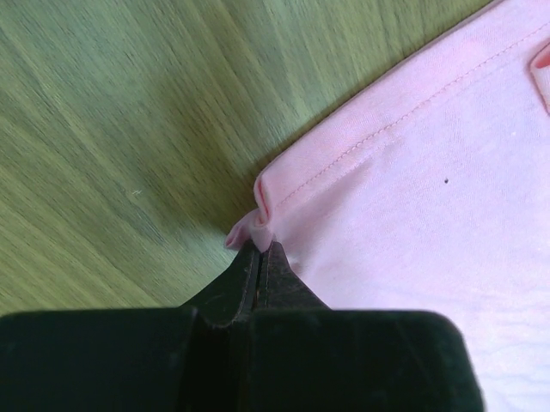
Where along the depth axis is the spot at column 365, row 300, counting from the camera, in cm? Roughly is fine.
Approximately 18 cm.

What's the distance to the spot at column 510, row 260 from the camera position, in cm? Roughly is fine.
Approximately 19 cm.

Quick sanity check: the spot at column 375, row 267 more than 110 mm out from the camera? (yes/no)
Yes.

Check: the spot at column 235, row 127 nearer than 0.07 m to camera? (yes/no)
No.

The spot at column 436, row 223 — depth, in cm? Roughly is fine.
Approximately 16 cm.

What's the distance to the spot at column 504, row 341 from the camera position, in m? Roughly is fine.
Approximately 0.23 m.

